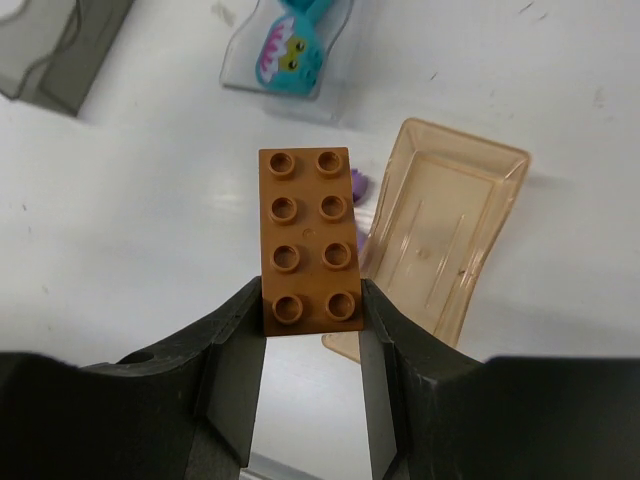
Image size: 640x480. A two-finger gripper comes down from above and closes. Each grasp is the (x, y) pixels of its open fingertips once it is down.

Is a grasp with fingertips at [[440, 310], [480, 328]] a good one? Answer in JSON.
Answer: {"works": true}

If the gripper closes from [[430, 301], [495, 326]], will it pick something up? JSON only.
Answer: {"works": true}

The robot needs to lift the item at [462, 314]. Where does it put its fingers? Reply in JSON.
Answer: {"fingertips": [[453, 284], [485, 297]]}

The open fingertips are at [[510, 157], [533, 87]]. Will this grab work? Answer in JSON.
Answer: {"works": false, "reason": "finger_hits_object"}

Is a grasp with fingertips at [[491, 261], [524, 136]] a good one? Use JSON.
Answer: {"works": true}

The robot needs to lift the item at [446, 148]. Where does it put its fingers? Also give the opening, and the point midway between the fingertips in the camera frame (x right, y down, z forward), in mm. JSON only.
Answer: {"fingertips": [[364, 200], [407, 200]], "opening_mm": 32, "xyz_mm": [42, -27, 288]}

